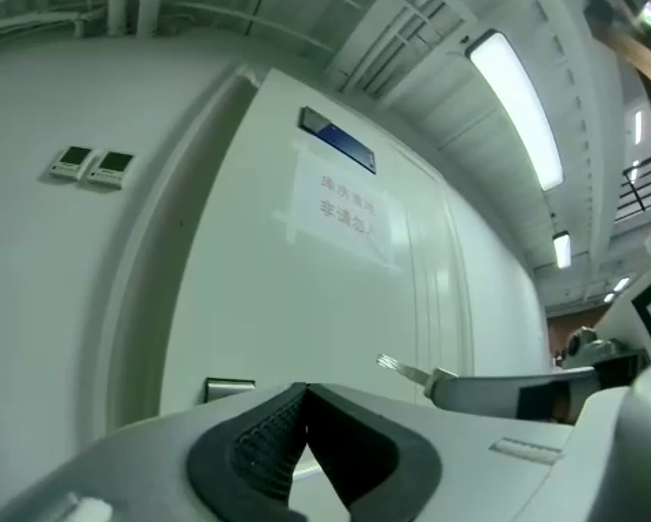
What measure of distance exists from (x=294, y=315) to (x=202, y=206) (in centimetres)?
22.8

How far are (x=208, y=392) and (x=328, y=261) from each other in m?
0.299

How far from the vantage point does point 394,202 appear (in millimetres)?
643

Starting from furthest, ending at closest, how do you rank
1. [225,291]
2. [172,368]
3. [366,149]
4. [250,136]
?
1. [366,149]
2. [250,136]
3. [225,291]
4. [172,368]

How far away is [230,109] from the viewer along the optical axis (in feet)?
1.480

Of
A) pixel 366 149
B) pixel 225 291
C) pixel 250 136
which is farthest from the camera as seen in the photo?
pixel 366 149

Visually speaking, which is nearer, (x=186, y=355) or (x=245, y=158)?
(x=186, y=355)

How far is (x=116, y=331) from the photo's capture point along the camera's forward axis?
202 millimetres

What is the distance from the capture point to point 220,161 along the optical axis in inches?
13.09

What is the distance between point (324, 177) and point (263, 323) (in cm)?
35.5

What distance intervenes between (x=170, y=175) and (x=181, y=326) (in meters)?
0.293

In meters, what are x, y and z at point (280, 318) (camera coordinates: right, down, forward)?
(-0.069, 0.088, 0.307)

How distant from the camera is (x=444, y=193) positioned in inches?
39.20

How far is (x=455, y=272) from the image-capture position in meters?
0.789

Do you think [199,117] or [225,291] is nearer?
[225,291]

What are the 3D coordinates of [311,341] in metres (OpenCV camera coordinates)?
(-0.022, 0.134, 0.327)

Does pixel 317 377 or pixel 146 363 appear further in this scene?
pixel 317 377

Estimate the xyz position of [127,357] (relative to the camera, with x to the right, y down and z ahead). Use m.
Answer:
(-0.285, 0.134, 0.200)

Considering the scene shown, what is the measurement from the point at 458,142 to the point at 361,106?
2.829 feet

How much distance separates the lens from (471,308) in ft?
2.615

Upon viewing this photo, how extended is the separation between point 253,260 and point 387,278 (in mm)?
332

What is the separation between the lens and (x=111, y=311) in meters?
0.207

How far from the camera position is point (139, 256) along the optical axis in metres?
0.257
